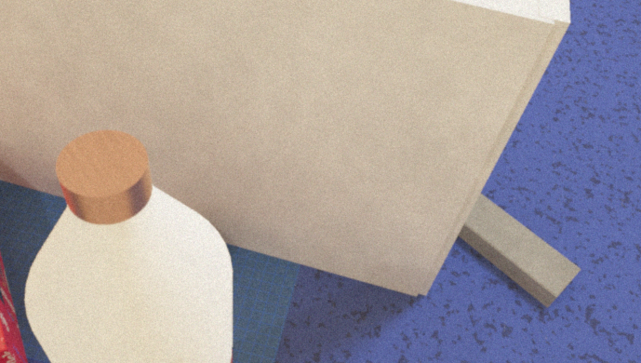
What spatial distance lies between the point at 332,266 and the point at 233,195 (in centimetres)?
11.4

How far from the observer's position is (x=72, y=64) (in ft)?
1.375

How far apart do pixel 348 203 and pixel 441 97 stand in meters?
0.131

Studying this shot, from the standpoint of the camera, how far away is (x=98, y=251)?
0.696 feet

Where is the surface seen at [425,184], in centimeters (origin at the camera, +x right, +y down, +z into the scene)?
(7.5, 0.2, 42.4)

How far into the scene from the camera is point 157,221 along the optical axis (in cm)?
22.1

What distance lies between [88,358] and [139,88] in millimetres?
236

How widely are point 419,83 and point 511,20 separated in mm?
66

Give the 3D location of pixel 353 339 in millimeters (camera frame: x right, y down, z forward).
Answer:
(28, 133, 506)

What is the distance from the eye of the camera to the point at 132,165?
0.202m

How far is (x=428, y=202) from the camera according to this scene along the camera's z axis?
0.438 metres

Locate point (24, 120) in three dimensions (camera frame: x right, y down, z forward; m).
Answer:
(-0.243, -0.050, 0.483)

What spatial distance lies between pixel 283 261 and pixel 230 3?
0.266 m

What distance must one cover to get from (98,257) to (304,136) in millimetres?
223

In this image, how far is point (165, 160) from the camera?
0.477 meters

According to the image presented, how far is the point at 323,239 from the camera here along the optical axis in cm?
50.7

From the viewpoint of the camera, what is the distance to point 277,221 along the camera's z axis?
1.649 ft

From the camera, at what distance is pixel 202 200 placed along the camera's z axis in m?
0.507
